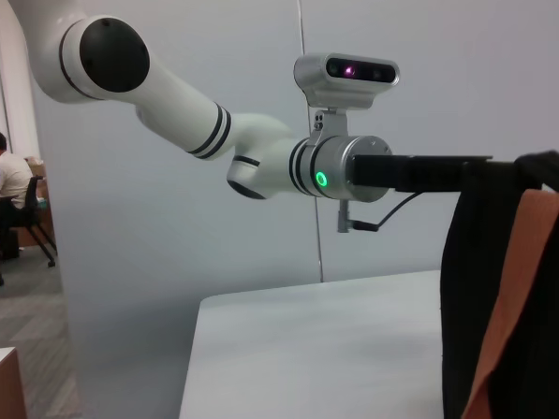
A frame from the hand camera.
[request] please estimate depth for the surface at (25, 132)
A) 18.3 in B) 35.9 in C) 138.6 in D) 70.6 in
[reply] C
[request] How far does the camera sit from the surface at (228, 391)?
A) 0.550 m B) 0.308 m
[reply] A
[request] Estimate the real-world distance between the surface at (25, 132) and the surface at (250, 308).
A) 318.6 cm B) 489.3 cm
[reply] A
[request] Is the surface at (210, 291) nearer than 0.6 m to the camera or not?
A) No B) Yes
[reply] A
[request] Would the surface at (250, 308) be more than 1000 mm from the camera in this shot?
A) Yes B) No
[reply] B
